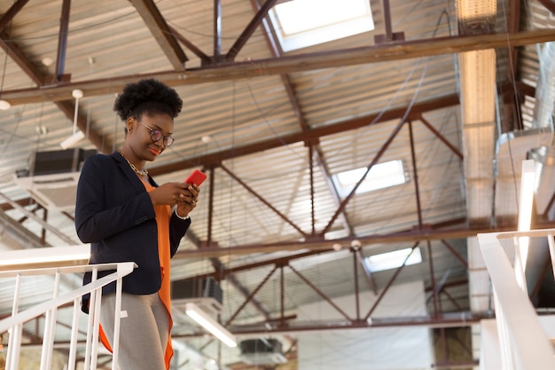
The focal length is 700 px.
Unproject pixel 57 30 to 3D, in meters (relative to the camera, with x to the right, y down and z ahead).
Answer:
(-2.14, -1.50, 6.81)

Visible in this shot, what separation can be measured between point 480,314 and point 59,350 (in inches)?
304

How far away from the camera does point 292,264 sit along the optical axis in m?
13.7

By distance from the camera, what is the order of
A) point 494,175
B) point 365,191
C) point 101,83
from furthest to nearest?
point 365,191 → point 494,175 → point 101,83

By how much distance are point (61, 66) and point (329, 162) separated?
5071 mm

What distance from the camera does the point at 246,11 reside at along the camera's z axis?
717cm

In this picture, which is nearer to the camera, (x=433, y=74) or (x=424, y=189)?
(x=433, y=74)

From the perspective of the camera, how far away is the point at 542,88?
26.2 ft

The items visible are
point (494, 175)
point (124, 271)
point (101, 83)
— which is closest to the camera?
point (124, 271)

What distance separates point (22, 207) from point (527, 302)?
298 inches

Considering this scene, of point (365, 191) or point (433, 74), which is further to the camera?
point (365, 191)

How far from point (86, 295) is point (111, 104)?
6.13m

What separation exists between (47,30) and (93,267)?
5.36 metres

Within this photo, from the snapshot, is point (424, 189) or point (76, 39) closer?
point (76, 39)

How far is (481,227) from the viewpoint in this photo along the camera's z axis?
29.8ft

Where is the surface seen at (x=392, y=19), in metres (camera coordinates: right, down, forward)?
(1.30, -1.87, 7.93)

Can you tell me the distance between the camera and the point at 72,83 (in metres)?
6.20

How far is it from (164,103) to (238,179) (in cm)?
728

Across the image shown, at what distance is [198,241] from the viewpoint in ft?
37.1

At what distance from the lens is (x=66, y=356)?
4.68 meters

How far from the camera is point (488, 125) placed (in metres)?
7.04

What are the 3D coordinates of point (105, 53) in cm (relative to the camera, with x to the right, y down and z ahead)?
(-177, -135, 721)

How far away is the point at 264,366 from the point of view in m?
17.7
